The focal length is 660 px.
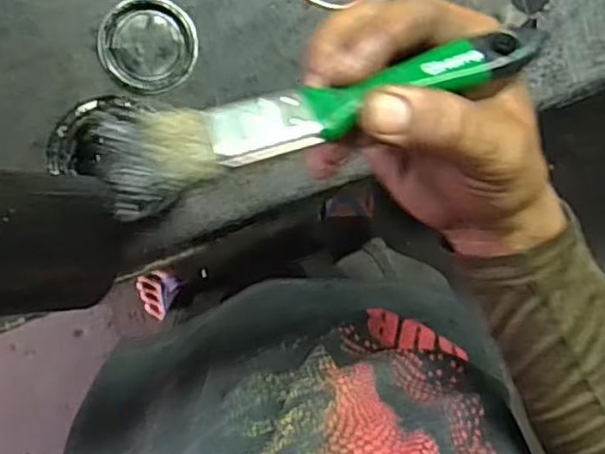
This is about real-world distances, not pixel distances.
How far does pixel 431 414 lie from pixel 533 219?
13.0 centimetres

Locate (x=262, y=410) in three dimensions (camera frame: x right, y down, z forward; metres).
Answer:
(-0.022, 0.103, 0.388)

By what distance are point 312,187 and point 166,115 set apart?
342 mm

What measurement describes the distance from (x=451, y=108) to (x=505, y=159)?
34 mm

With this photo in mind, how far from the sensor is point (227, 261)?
1.373m

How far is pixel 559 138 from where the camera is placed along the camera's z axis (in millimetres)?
1426

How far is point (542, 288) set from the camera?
32.0 centimetres

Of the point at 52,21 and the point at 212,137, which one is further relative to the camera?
the point at 52,21

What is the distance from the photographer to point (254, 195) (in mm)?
561

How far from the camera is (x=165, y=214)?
559 millimetres

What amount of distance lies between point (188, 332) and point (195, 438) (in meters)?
0.193

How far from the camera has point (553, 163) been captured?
1.513m

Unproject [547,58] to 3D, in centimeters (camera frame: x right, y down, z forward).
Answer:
(21.9, -15.0, 56.7)

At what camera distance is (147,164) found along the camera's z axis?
0.222m

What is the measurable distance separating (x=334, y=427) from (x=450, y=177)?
15.7 centimetres

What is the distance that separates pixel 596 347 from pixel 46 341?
50.71 inches

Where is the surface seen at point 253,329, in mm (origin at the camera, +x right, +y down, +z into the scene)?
(-34, 73, 487)

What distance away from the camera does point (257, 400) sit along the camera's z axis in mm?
394

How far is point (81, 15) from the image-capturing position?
1.756 feet
